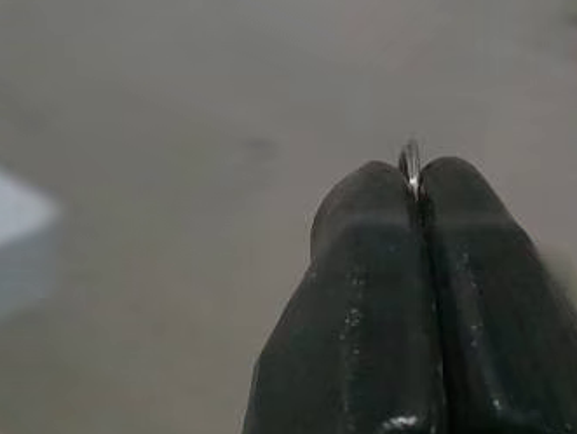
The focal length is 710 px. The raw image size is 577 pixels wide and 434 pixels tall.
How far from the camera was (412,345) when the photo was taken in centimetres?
6.2

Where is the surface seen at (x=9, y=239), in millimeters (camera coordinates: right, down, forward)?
(-131, 10, 347)

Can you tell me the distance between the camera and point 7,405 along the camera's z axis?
36.93 inches

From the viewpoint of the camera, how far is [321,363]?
0.202 feet

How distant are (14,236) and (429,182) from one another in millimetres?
300

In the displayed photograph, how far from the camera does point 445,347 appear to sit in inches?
2.51

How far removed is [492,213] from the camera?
7.8 centimetres

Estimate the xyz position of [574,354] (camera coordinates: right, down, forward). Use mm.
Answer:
(25, 12, 61)

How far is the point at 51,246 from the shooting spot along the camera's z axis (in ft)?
1.19

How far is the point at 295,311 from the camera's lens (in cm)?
6.9

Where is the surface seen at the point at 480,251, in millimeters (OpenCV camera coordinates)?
(19, 3, 70)

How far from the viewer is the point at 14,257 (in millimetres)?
348

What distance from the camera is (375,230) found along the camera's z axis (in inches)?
2.91

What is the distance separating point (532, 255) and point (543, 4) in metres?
0.34

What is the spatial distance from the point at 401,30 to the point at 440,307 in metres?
0.39
